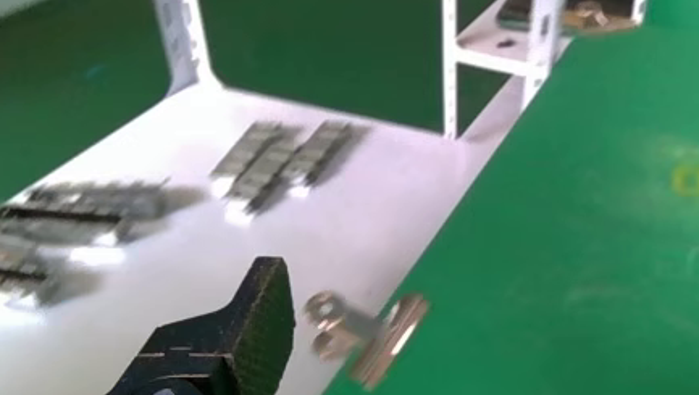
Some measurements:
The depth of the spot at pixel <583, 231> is 19.0 inches.
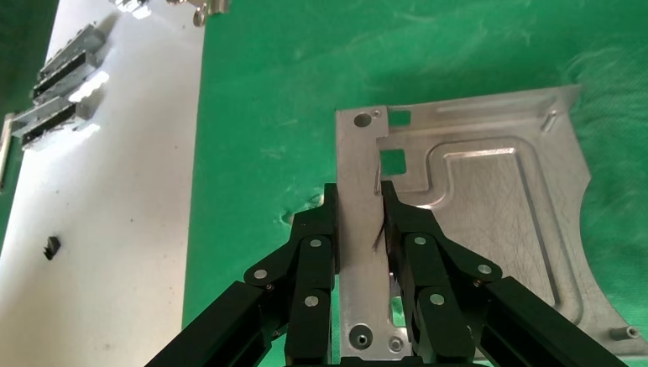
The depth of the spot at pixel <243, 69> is 10.9 inches.
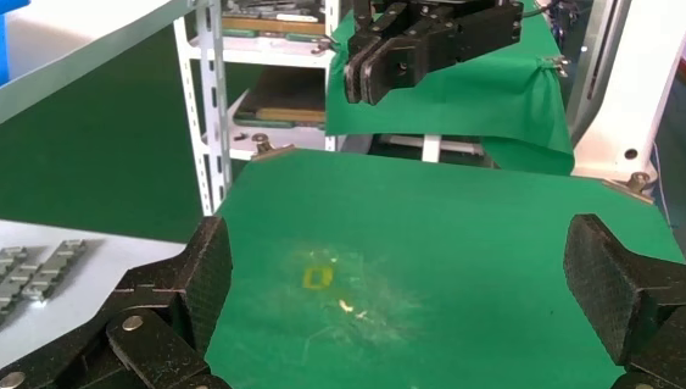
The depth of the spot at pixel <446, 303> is 22.5 inches.
